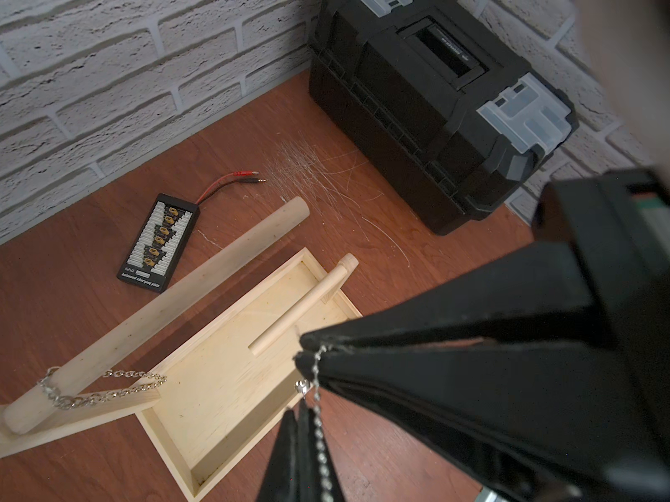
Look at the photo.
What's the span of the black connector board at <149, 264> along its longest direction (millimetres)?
141 mm.

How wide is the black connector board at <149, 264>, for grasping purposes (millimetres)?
72 mm.

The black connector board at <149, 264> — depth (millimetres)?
425 mm.

